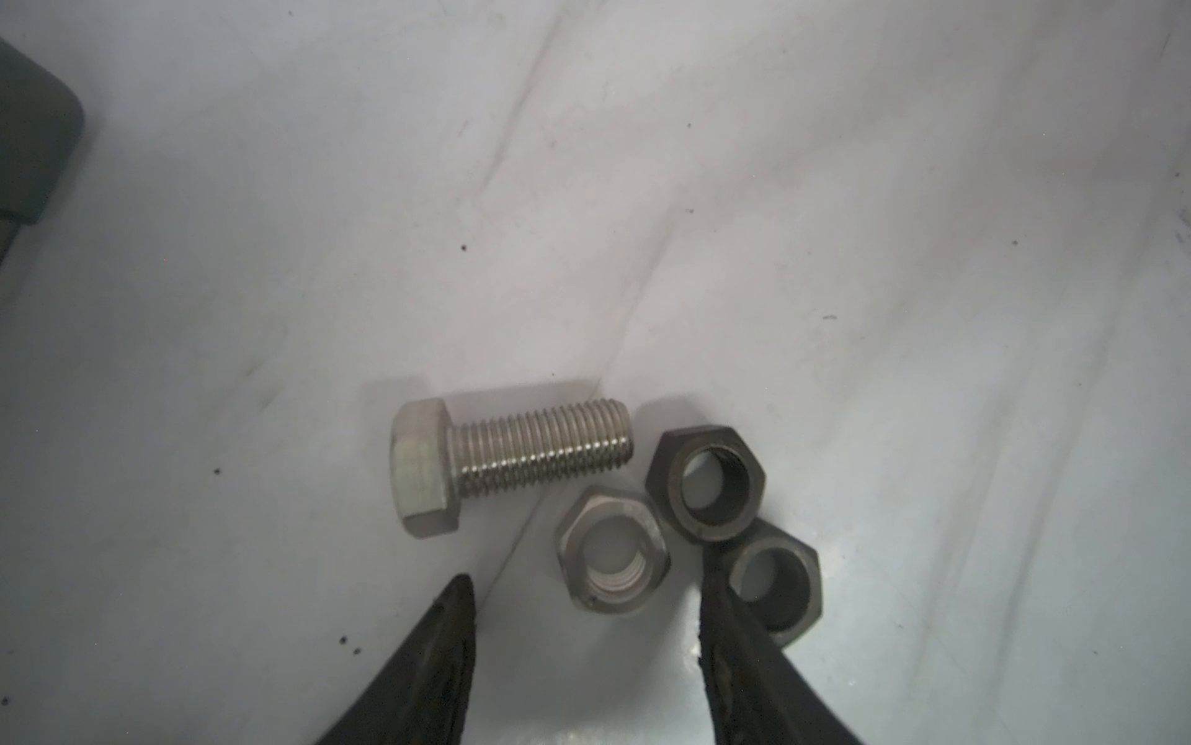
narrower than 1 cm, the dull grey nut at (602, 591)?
No.
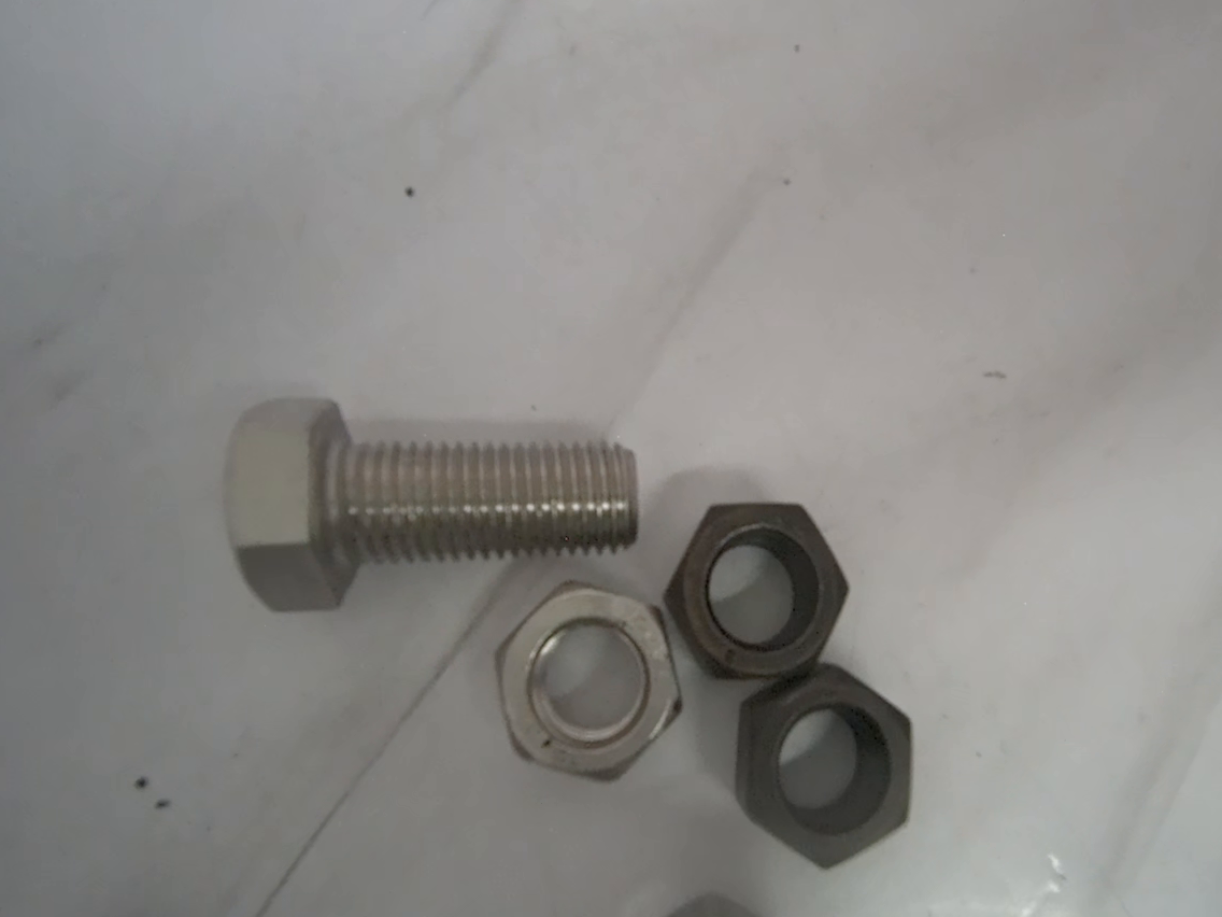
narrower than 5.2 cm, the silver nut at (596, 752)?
Yes.
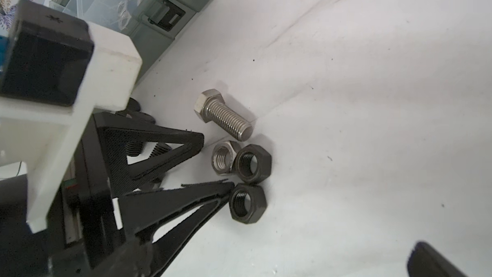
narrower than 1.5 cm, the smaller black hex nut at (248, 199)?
No.
